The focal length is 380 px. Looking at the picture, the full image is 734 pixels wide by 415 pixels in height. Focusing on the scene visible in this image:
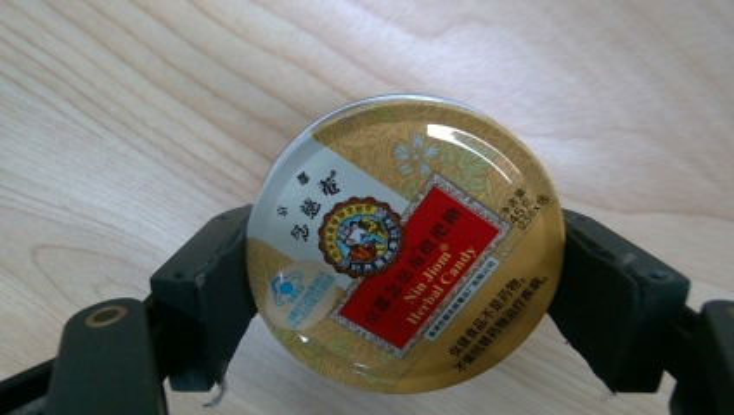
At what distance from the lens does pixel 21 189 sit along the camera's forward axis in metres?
0.111

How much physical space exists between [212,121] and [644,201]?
130 millimetres

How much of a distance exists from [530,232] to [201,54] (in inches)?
3.72

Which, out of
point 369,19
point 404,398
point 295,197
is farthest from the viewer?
point 404,398

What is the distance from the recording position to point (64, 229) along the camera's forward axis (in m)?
0.114

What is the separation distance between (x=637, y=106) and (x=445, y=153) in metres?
0.078

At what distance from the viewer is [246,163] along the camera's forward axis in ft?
0.359

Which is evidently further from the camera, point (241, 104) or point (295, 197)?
point (241, 104)

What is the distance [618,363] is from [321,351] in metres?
0.055

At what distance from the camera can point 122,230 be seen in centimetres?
11.4

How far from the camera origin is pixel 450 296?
0.073 m

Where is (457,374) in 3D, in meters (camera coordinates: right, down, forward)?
(0.019, 0.035, 0.079)

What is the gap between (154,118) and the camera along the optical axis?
10.6 centimetres

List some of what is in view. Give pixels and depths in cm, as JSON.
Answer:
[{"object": "round tin", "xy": [404, 242], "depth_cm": 7.0}]

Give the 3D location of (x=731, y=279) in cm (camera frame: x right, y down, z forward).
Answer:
(11.6, 2.3, 11.9)

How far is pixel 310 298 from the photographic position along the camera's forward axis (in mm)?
73

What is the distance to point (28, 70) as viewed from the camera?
10.3cm

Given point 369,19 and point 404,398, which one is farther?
point 404,398
